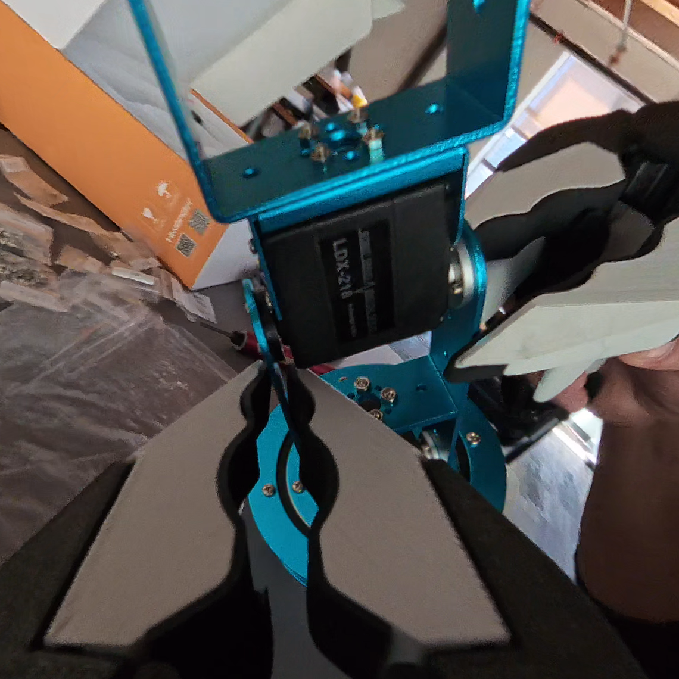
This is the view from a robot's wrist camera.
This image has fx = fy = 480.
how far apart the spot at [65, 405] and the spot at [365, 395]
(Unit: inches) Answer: ~6.8 in
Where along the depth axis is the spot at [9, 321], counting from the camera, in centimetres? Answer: ~25.9 cm
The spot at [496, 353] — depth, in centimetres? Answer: ~13.1 cm
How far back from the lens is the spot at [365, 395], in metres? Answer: ~0.162 m
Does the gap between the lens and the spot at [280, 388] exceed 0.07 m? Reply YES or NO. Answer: YES
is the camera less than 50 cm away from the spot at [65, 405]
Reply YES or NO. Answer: YES
